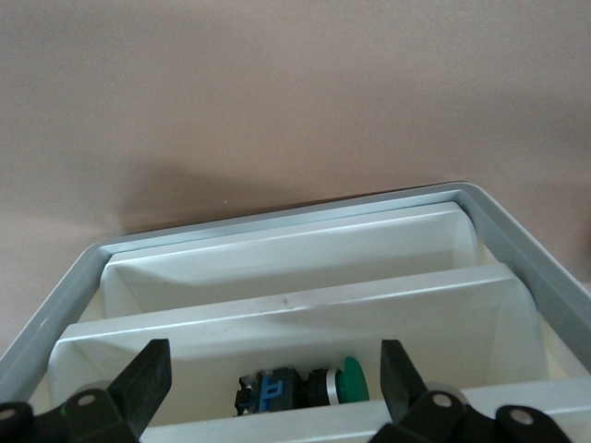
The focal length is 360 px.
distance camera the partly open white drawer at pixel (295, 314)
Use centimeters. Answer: 19.0 centimeters
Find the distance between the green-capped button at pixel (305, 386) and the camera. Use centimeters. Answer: 21.6 centimeters
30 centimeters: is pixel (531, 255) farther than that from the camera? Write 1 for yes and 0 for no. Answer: 0
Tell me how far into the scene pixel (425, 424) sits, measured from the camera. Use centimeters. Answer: 9.5 centimeters
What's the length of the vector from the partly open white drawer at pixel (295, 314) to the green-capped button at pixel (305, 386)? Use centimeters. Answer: 5.6 centimeters
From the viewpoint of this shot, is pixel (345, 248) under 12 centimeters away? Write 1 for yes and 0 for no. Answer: 0
